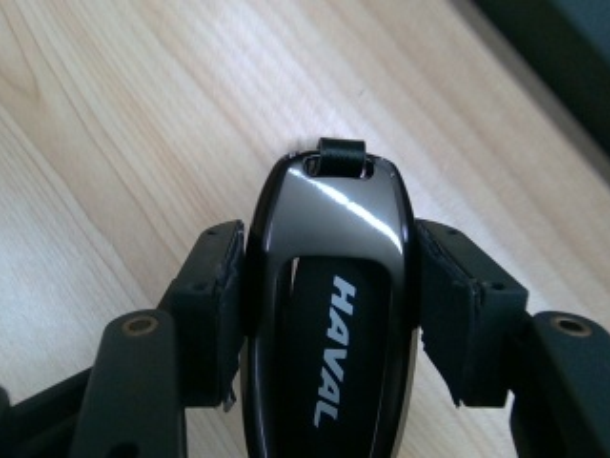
The distance from the spot at pixel column 574, row 241 to the glossy black car key fob located at column 328, row 287 is 13 cm.
The distance from the spot at pixel column 69, row 281 to the spot at pixel column 498, row 340 is 15 cm.
The distance from the spot at pixel column 473, row 264 to the spot at pixel column 338, row 413 is 4 cm.
The distance from the spot at pixel column 63, row 340 to the spot at pixel column 88, row 52 is 12 cm.
Seen from the camera, the spot at pixel column 498, row 340 lies at a depth of 7 cm.
The glossy black car key fob located at column 328, row 287 is at a depth of 9 cm.
Of the pair the spot at pixel column 473, row 264 and the spot at pixel column 69, row 281, the one farther out is the spot at pixel column 69, row 281.
The spot at pixel column 338, row 413 and the spot at pixel column 88, row 52 differ in depth, and the closer of them is the spot at pixel column 338, row 413.
